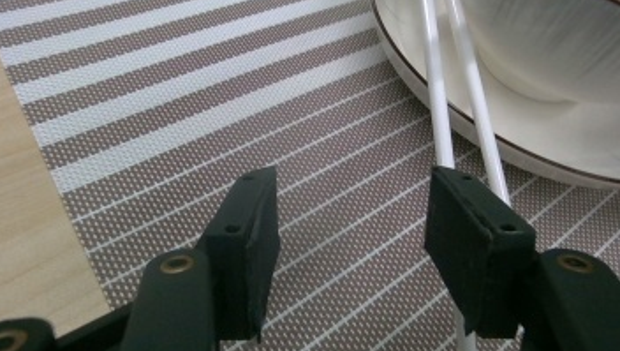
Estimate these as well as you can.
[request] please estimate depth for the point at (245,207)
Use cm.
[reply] 8.0
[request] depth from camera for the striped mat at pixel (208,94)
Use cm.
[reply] 16.7
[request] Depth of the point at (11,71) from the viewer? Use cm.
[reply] 15.8
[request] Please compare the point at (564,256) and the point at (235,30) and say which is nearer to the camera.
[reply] point at (564,256)
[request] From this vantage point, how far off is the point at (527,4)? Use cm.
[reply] 13.0
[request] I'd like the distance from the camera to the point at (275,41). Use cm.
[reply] 18.9
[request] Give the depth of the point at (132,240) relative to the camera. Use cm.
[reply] 13.1
